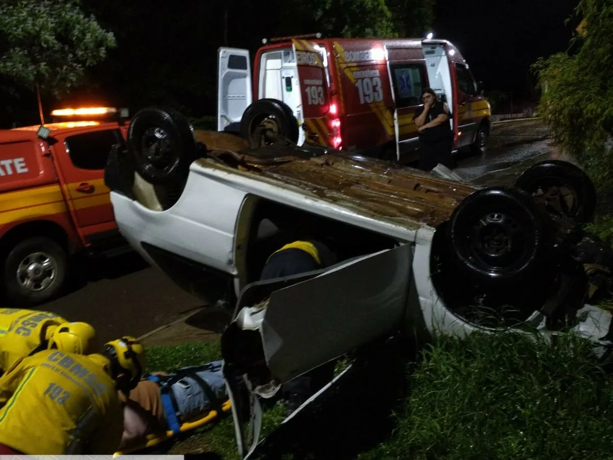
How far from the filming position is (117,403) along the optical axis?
2.39 metres

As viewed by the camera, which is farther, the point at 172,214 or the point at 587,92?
the point at 587,92

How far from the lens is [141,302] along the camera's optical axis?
228 inches

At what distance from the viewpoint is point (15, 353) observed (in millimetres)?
2619

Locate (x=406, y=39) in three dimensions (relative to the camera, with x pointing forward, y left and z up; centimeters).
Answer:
(1020, -166, 315)

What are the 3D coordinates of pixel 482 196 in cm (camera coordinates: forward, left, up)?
(311, -89, 17)

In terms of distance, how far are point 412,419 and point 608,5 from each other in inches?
153

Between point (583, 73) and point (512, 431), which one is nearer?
point (512, 431)

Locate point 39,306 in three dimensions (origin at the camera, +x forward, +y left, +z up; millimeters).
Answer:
(5820, 2522, -721)

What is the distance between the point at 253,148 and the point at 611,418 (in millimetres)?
3193

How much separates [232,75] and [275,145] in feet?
15.6

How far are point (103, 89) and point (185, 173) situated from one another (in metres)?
8.54

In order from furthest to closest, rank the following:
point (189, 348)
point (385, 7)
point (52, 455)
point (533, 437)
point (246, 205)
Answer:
point (385, 7), point (189, 348), point (246, 205), point (533, 437), point (52, 455)

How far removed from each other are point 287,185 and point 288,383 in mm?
1136

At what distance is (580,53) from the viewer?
553 centimetres

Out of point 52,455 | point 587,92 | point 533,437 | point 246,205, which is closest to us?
point 52,455

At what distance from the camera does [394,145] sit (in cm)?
1009

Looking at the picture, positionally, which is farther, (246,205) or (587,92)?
(587,92)

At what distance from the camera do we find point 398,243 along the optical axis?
3.41 meters

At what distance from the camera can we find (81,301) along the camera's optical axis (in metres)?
5.89

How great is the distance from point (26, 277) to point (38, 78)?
4119 mm

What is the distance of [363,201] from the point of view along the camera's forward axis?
3559 mm

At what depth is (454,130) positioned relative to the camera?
1064cm
